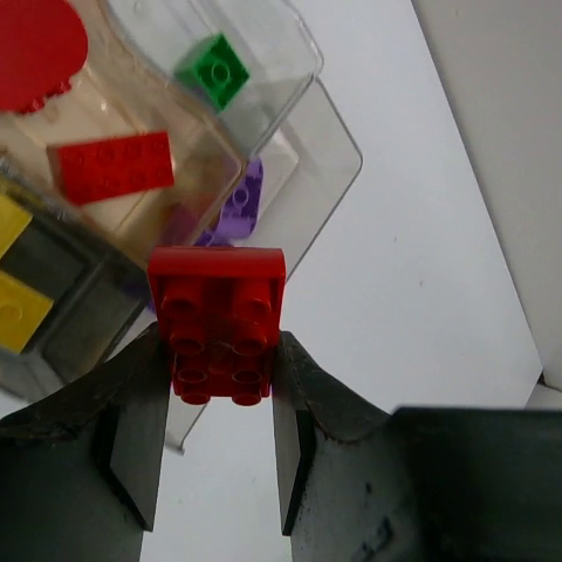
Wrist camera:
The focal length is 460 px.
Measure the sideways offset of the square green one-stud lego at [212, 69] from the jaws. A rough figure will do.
left by 12 millimetres
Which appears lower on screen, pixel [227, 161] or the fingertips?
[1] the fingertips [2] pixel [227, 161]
[1]
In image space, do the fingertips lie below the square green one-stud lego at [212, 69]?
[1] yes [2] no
[1]
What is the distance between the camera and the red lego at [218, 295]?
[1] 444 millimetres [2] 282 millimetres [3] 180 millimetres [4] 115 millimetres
[4]
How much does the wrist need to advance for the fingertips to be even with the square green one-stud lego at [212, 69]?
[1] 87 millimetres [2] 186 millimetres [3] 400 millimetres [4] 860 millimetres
[2]
